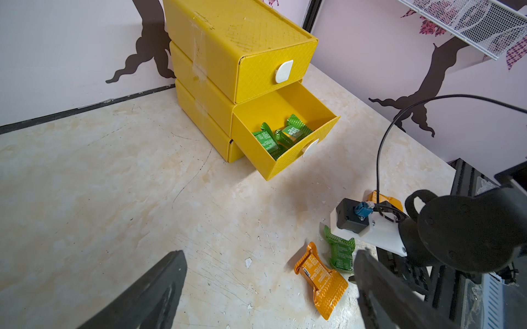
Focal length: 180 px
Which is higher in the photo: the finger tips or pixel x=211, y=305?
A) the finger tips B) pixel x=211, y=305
A)
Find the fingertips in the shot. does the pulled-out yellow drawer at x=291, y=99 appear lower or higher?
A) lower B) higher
B)
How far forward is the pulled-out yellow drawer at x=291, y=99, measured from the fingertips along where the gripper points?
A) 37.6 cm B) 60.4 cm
A)
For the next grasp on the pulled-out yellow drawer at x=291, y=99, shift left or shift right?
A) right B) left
A)
